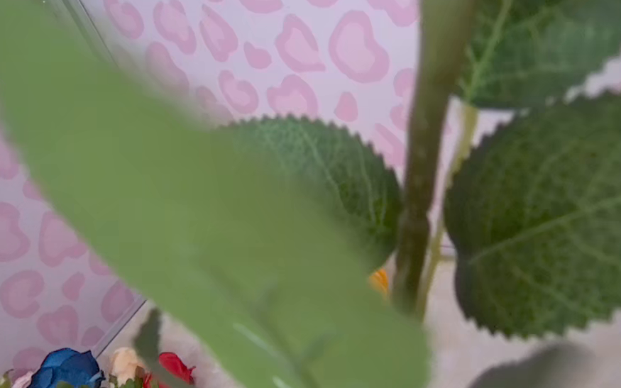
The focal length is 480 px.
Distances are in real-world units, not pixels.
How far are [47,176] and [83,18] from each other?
727mm

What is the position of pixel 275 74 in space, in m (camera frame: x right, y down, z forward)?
(-0.039, -0.133, 0.603)

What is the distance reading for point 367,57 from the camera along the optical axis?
1.720ft

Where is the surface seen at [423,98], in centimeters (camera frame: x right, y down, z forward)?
(1.7, -1.3, 7.1)

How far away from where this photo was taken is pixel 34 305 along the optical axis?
68.7cm

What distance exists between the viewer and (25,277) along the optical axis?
2.227 feet

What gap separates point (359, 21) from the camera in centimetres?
50.7

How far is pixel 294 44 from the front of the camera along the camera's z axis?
0.564 meters

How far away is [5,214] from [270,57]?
392 mm

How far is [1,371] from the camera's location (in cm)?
65.4

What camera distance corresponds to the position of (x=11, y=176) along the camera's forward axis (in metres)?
0.665

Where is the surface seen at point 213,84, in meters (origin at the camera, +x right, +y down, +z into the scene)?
(-0.122, -0.133, 0.664)

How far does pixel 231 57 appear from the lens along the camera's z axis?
62.2cm

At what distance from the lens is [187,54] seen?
25.91 inches
